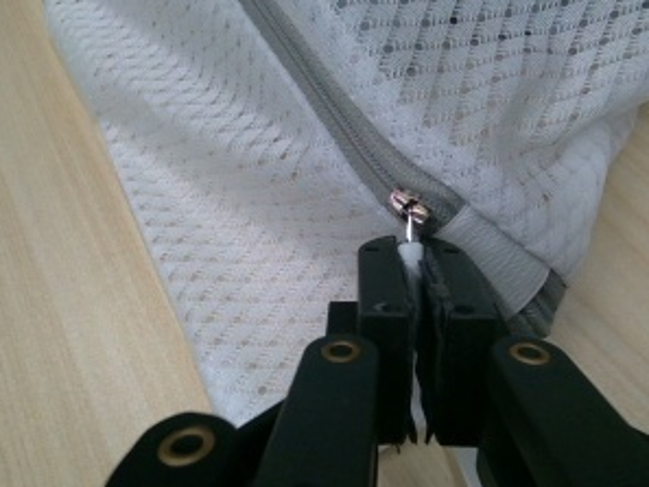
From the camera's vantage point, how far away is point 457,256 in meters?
0.090

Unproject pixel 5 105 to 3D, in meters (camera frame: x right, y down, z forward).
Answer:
(-0.116, -0.050, 0.181)

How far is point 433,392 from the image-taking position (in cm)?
7.6

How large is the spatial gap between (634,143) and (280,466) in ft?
0.460

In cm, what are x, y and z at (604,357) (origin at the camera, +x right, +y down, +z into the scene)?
(6.9, 2.8, 11.1)

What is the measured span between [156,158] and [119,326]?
5.4 cm

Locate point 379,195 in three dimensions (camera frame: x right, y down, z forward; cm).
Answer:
(1.3, -1.1, 11.1)

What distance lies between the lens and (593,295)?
0.117 metres

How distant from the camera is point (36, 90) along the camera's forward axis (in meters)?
0.182

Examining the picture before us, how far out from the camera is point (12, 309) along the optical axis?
14.2 centimetres

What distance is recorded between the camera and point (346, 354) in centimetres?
7.1

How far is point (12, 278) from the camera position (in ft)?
0.482

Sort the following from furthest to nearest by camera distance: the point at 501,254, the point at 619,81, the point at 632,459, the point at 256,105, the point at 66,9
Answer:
the point at 66,9 > the point at 256,105 > the point at 619,81 > the point at 501,254 > the point at 632,459

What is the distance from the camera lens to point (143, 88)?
0.536 feet

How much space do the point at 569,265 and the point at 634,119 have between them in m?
0.070

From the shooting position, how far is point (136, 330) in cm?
13.3

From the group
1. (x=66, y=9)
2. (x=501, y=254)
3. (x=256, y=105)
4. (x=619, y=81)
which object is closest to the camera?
(x=501, y=254)

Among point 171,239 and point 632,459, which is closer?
point 632,459

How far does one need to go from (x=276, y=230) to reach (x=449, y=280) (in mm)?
58

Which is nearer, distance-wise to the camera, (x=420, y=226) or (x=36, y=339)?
(x=420, y=226)

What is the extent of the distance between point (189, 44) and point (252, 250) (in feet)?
0.262

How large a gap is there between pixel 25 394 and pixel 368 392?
111 millimetres

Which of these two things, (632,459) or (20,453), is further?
(20,453)
